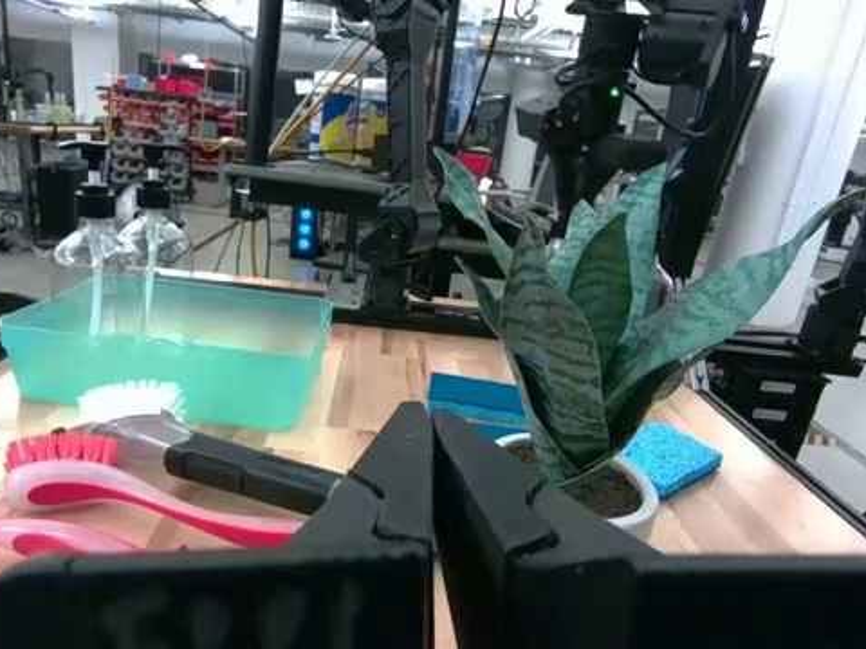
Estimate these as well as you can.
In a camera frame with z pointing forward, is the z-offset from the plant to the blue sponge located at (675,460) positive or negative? positive
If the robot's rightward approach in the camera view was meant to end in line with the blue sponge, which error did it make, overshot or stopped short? stopped short
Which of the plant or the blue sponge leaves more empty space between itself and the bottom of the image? the plant
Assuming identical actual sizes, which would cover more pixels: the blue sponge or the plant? the plant
